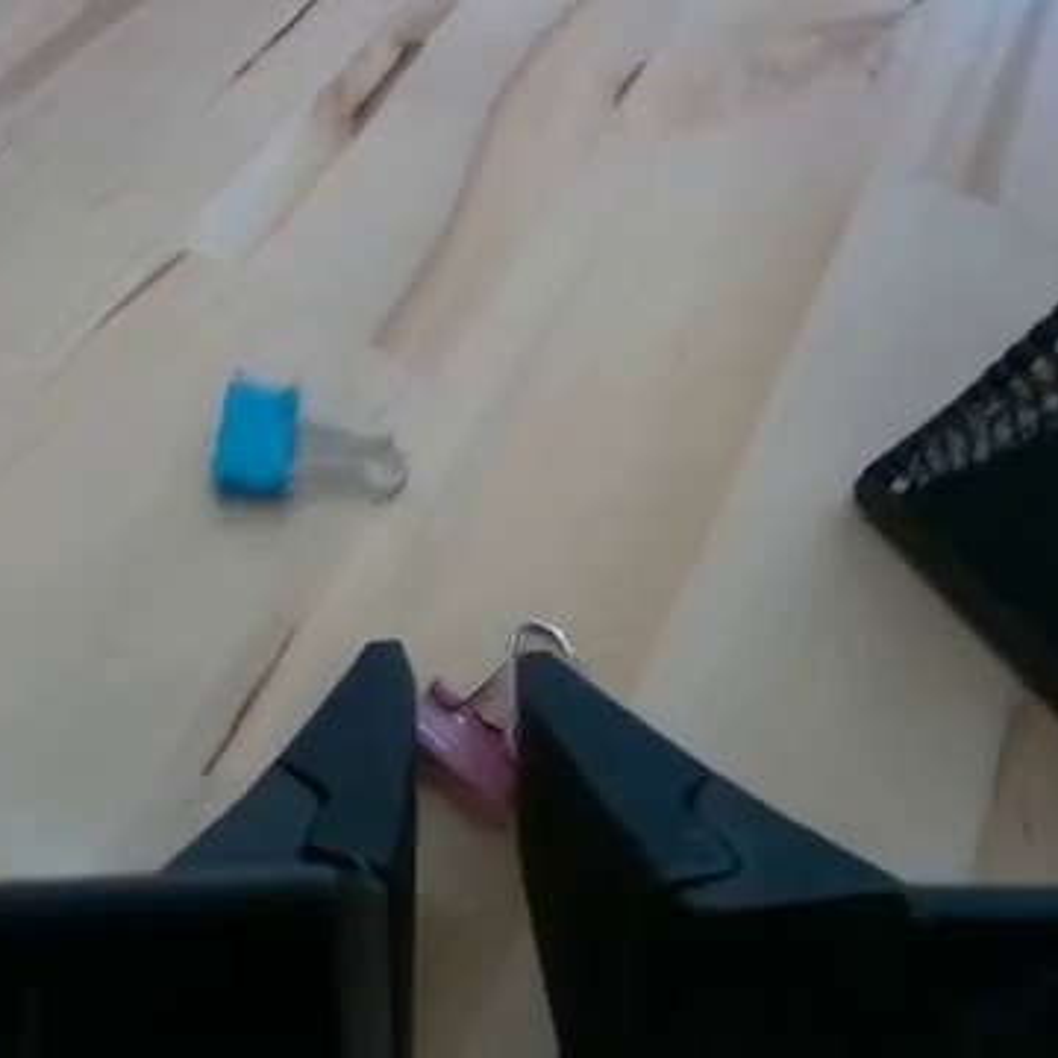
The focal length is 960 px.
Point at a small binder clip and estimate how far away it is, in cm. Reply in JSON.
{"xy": [468, 745], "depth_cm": 9.5}
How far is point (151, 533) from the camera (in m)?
0.103
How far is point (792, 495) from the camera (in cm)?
11.2
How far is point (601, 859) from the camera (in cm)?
7.1
